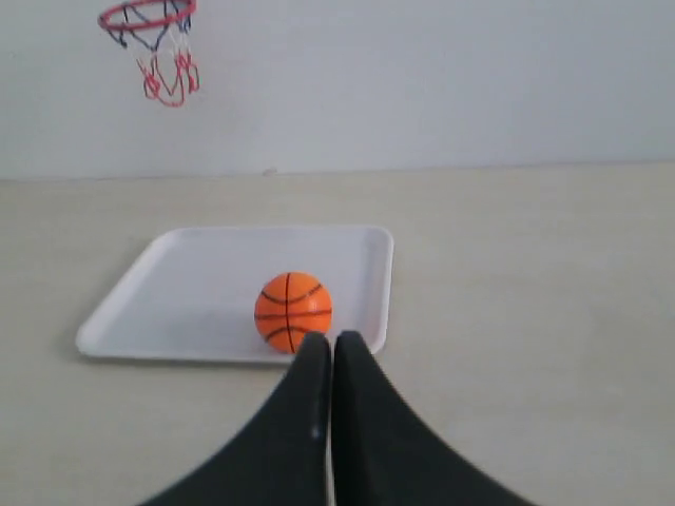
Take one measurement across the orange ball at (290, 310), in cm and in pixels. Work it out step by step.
Physical size ≈ 6.0 cm
Endpoints: (259, 332), (325, 288)
Apparent size = √((325 − 259)² + (332 − 288)²) = 79 px
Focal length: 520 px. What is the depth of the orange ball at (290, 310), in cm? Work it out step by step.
Depth = focal length × physical size ÷ apparent size = 520 × 6.0 ÷ 79 = 39.5 cm
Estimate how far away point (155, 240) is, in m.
0.569
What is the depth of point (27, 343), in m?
0.461
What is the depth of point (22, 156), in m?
0.774
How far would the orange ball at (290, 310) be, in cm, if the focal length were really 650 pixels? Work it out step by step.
Depth = focal length × physical size ÷ apparent size = 650 × 6.0 ÷ 79 = 49.4 cm
